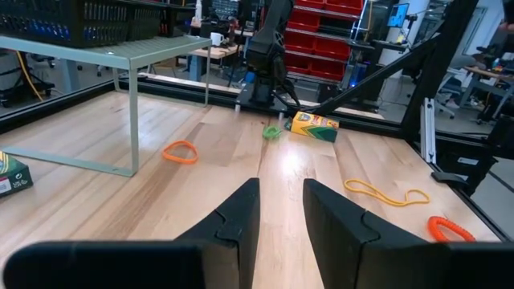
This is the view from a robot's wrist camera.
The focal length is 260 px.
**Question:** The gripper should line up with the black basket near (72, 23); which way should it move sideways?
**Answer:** Left.

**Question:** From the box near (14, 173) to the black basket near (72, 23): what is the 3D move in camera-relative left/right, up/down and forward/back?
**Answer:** Right by 74mm; up by 155mm; back by 16mm.

